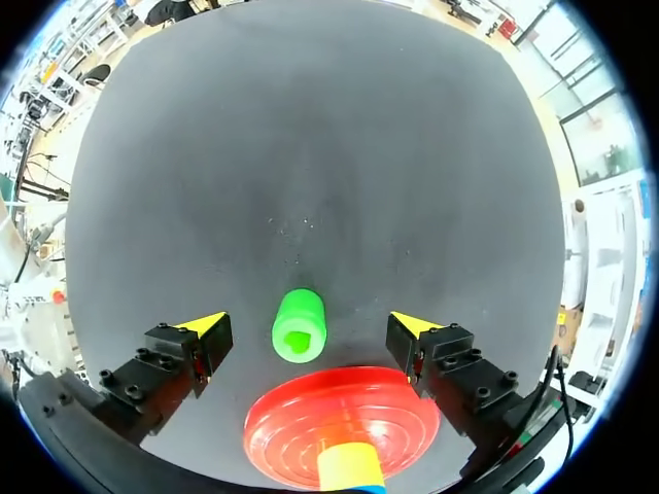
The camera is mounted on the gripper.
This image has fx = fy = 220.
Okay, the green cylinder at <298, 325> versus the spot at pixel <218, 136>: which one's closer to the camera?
green cylinder at <298, 325>
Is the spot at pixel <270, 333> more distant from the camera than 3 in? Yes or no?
yes
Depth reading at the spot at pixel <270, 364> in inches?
5.2
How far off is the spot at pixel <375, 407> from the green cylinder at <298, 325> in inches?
3.7
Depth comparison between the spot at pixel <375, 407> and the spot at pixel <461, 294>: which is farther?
spot at pixel <461, 294>
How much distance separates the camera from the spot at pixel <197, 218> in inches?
5.4
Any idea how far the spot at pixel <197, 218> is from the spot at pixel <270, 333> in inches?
3.7
